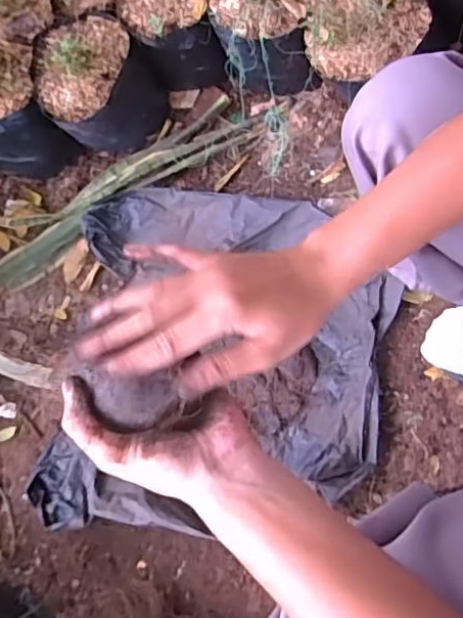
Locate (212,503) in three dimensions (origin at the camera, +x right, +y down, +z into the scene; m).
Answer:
(-0.009, 0.105, 0.345)

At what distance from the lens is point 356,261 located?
0.36m

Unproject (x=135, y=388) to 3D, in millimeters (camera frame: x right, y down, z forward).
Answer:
(-53, 42, 346)

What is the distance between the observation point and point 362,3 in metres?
0.61

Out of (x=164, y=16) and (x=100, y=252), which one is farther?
(x=100, y=252)

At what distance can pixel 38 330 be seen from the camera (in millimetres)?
896

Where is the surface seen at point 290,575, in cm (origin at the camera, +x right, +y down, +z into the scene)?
(3.3, 13.7, 33.1)

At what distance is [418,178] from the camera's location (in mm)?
351

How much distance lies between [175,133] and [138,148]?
62 millimetres

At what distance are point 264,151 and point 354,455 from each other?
440 mm

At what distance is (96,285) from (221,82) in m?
0.36

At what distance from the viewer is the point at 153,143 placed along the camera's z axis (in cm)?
87.3

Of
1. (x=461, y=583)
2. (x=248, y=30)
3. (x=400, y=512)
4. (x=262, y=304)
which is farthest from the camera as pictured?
(x=248, y=30)

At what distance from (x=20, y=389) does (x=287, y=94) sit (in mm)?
573

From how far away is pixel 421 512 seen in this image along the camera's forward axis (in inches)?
16.93

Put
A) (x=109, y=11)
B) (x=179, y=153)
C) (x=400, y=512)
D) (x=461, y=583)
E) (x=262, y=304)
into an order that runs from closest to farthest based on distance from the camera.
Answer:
(x=262, y=304)
(x=461, y=583)
(x=400, y=512)
(x=109, y=11)
(x=179, y=153)

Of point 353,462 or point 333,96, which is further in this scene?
point 333,96

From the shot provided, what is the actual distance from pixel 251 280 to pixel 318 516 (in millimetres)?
139

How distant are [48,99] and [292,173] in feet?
1.15

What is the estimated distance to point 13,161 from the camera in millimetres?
851

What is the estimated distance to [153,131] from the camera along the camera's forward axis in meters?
0.88

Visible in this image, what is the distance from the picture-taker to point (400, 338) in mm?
739

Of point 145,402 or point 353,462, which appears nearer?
point 145,402
